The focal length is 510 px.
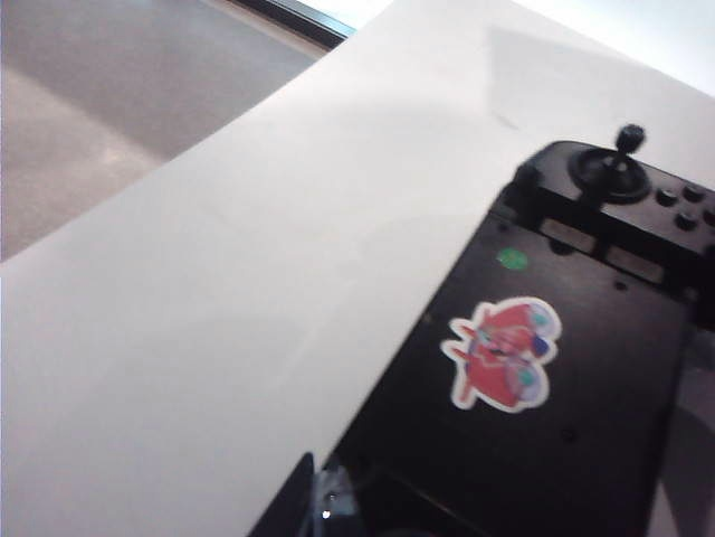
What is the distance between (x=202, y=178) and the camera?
0.745 ft

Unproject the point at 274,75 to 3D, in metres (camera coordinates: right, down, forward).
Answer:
(-0.273, -0.569, 1.491)

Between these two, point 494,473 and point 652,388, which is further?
point 652,388

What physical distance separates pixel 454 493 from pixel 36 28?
176.0 cm

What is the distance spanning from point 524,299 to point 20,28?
68.28 inches

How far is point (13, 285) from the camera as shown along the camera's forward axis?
17.9 cm

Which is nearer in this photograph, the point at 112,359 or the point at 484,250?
the point at 112,359

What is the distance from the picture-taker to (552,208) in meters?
0.204

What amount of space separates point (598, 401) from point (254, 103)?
1.381 metres

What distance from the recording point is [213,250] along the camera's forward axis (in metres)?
0.204

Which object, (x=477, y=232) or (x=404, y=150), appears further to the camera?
(x=404, y=150)

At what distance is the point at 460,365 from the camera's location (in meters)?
0.159

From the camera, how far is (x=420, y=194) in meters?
0.247

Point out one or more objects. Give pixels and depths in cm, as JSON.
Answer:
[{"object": "red sticker", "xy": [502, 354], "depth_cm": 16.3}, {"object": "remote control", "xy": [535, 403], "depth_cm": 15.4}]

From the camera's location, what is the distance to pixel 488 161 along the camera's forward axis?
0.273 meters

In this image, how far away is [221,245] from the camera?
20.6 centimetres

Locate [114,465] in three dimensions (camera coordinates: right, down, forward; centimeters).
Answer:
(-7.4, 5.8, 15.0)

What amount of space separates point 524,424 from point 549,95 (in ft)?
0.810
